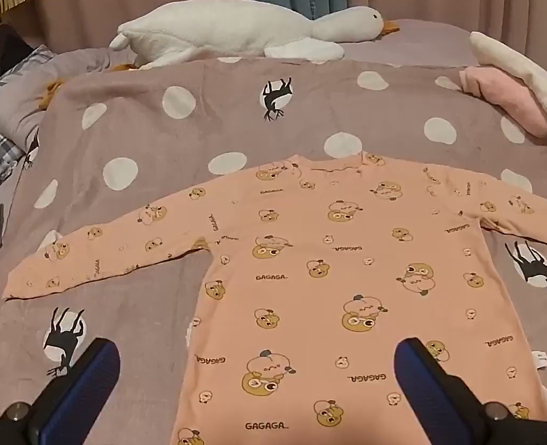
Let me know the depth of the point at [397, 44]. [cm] about 89.9 centimetres
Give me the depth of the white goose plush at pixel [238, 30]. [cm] about 68.0 centimetres
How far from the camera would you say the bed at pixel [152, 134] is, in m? about 0.588 metres
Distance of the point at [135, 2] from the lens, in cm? about 108.2 centimetres
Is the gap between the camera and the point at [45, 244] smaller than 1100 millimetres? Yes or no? yes
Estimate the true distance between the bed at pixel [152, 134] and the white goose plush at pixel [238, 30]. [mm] about 335 millimetres
